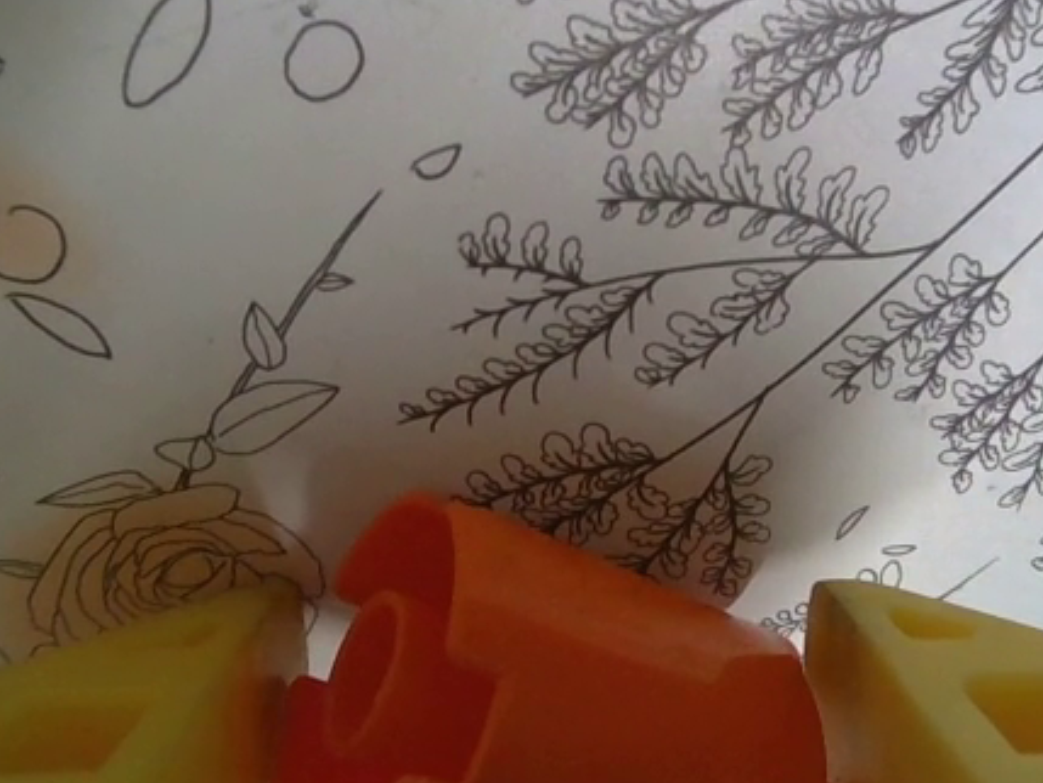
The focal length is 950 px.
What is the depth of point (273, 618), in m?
0.082
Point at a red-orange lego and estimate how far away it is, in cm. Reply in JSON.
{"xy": [526, 701], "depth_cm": 7.1}
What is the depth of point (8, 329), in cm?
7.6
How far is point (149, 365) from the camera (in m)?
0.080
